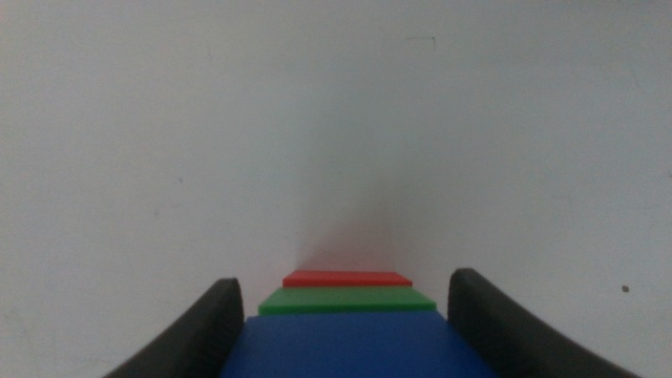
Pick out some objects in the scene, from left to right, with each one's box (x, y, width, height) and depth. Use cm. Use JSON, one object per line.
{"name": "green block", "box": [258, 287, 178, 28], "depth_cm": 20.8}
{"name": "red block", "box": [282, 271, 131, 17], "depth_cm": 22.6}

